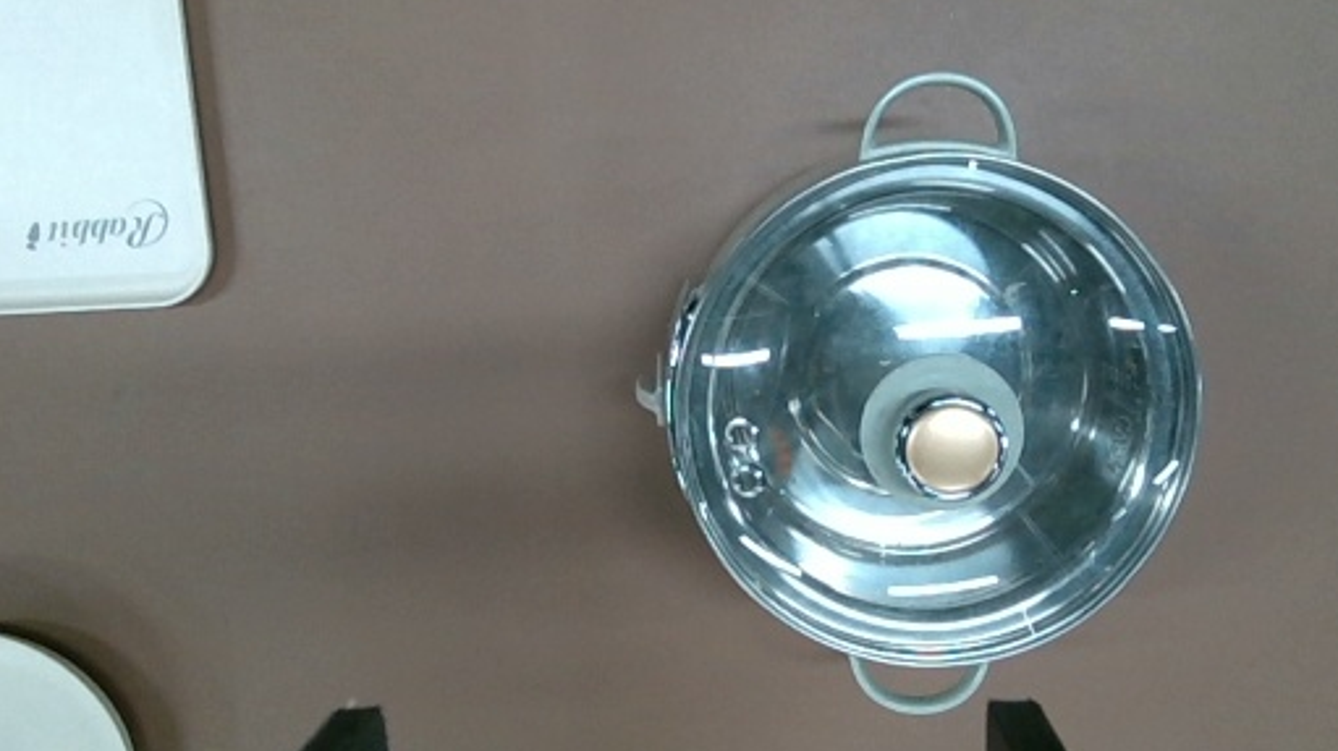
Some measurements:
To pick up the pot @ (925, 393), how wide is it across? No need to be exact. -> 0.24 m.
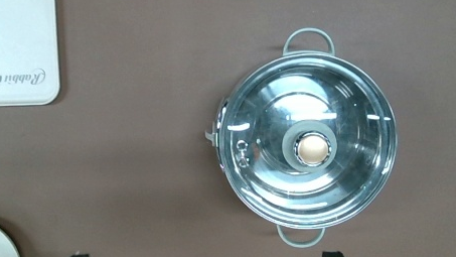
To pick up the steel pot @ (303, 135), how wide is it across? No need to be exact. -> 0.24 m.
